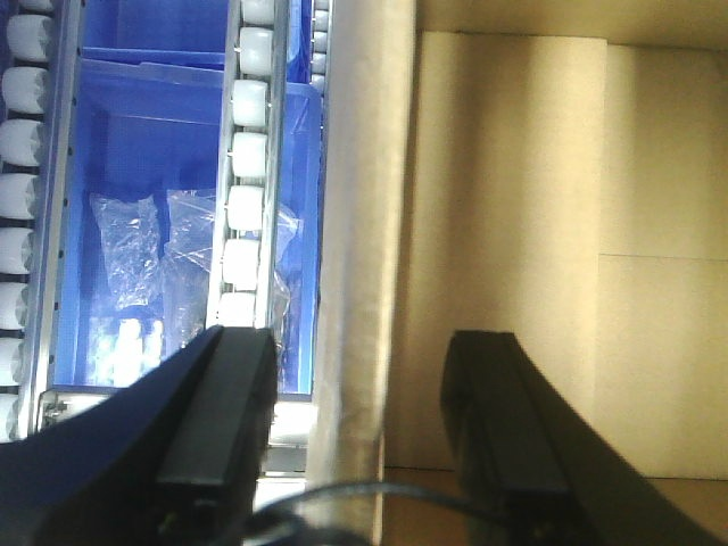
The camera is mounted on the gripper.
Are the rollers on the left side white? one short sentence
Yes, the rollers there are white.
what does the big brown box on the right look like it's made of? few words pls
Brown cardboard
I'd like to know the distance between pixel x=338, y=448 and the roller track at x=245, y=171. Tell me briefly.
Somewhere around 316 mm.
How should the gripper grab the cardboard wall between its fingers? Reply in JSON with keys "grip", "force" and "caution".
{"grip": "pinch the wall with one finger on each side", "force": "gentle to moderate", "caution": "don't crush or bend the cardboard"}
Where along the depth axis is pixel x=338, y=448, counting from the camera? Answer in a sentence.
Its depth is about 97 mm.
Along the viewing direction, how far away is the roller track at x=245, y=171? Answer in a sentence.
I'd say 392 mm.
